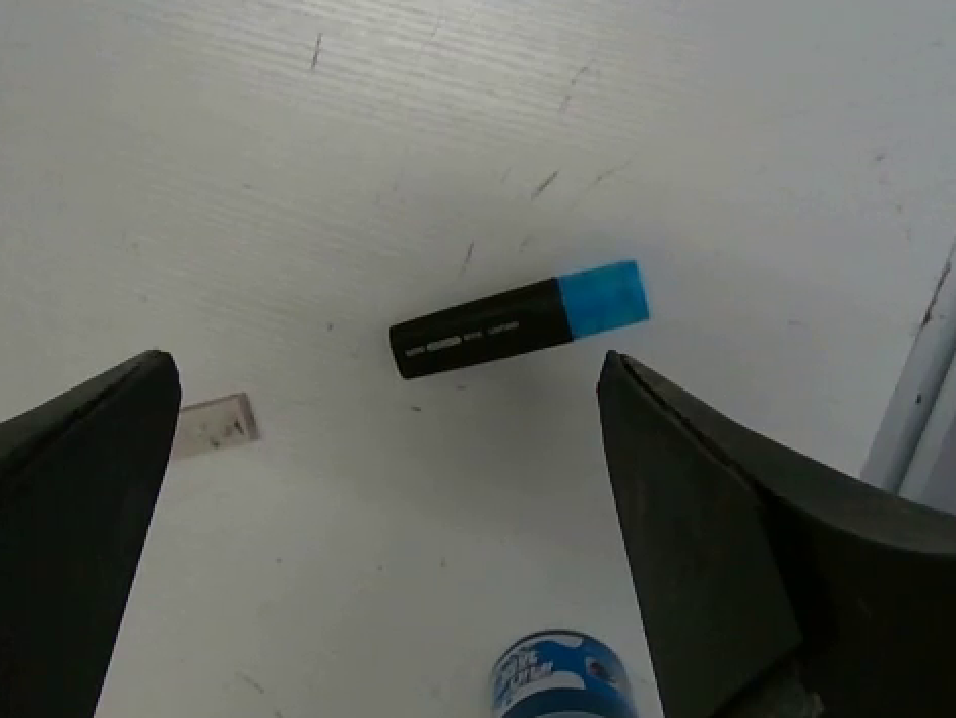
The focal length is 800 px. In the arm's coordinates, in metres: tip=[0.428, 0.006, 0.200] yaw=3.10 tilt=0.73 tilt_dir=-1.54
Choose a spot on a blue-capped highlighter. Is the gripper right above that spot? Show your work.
Blue-capped highlighter: at (558, 310)
Going straight down, the gripper lands at: (438, 250)
Error right in the image ≈ 0.048 m
Error up in the image ≈ -0.022 m
Image right, in the arm's axes = (cos(yaw), sin(yaw)) = (cos(3.10), sin(3.10)) = (-0.999, 0.042)
Image up, in the arm's axes = (-sin(yaw), cos(yaw)) = (-0.042, -0.999)
Move = error right × image right + error up × image up = 0.048 × (-0.999, 0.042) + (-0.022) × (-0.042, -0.999) = (-0.047, 0.024) m
Goal = tip + move = (0.428, 0.006) + (-0.047, 0.024) = (0.381, 0.030) m
Length of the move = √((-0.047)² + 0.024²) = 0.053 m
Lined up (within 0.02 m)? 0.053 ≥ 0.02, so no
